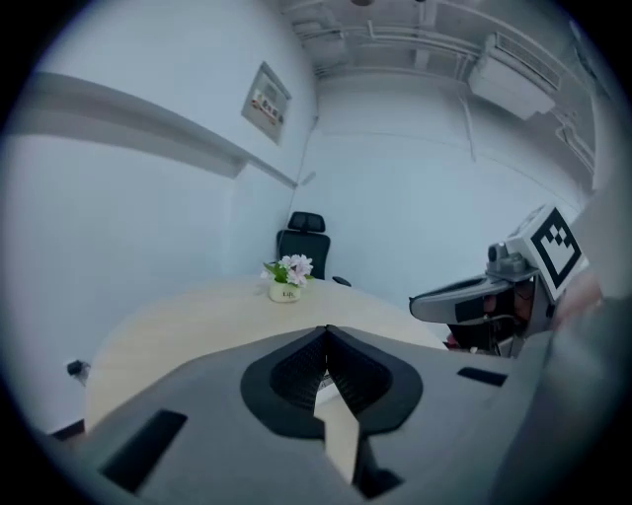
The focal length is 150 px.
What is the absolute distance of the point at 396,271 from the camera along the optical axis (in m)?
1.284

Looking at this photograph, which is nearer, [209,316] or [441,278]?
[209,316]

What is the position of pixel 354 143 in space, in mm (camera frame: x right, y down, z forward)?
(349, -1106, 1286)

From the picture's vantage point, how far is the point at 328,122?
1.333m

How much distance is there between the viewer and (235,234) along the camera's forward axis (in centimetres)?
94.2

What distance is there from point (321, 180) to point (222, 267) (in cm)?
119.7

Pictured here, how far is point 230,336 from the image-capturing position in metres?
0.314

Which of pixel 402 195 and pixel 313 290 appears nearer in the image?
pixel 313 290

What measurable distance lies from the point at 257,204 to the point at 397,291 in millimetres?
1431

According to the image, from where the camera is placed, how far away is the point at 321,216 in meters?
1.400

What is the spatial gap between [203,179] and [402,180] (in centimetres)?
153.9

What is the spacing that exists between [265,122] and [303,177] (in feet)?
2.165

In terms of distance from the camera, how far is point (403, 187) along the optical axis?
119.4 cm

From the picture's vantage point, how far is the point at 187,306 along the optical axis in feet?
1.240

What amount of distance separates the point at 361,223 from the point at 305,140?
106.9cm

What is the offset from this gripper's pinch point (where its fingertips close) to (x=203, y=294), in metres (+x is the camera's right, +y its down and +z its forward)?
(-0.453, 0.108, 0.370)

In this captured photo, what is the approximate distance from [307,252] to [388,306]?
3.006ft

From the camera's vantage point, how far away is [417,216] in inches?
46.51

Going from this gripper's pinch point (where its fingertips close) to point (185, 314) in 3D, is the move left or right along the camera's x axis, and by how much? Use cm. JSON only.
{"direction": "left", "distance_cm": 41.2}

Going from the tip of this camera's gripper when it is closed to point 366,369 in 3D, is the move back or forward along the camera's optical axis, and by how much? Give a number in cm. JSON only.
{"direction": "back", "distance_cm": 4.9}

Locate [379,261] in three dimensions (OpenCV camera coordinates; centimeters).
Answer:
(56.1, 8.5, 132.7)

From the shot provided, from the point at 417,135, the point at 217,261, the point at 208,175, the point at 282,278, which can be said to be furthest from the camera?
the point at 417,135

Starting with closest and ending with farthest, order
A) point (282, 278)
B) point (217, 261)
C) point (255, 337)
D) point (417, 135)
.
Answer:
1. point (255, 337)
2. point (282, 278)
3. point (217, 261)
4. point (417, 135)

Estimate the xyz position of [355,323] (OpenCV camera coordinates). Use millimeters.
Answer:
(124, 239, 470)

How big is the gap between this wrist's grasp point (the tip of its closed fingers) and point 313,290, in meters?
0.612

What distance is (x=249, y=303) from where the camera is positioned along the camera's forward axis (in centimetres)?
49.3

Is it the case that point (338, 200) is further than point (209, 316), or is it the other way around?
point (338, 200)
